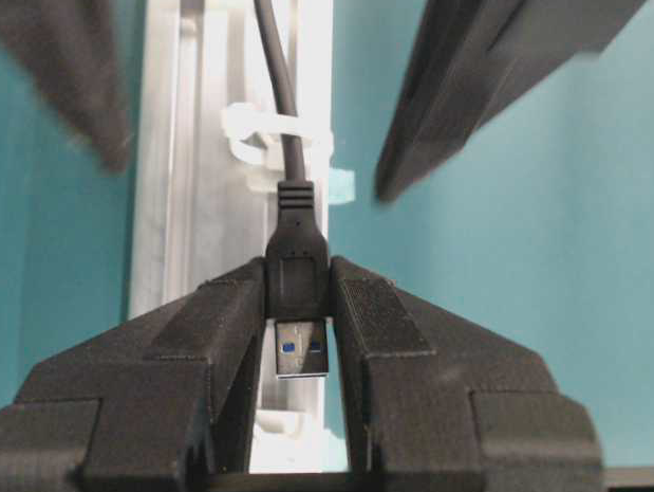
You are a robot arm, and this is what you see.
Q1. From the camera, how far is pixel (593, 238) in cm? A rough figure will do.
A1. I'd say 24 centimetres.

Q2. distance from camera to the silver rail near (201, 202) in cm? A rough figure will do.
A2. Roughly 21 centimetres from the viewpoint.

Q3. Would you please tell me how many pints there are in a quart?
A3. There are two pints in a quart.

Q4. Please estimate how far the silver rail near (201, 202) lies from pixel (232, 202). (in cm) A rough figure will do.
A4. Somewhere around 1 centimetre.

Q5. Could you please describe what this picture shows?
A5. A dark robotic gripper is holding a USB plug on a black cable, with a pale metal rail and a teal surface behind it.

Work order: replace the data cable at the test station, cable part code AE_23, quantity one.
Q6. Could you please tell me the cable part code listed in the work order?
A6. AE_23

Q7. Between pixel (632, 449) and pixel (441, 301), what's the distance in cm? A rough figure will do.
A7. 8 centimetres

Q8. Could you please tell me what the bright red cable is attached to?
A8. The cable is actually black rather than red, and it is attached to a USB plug.

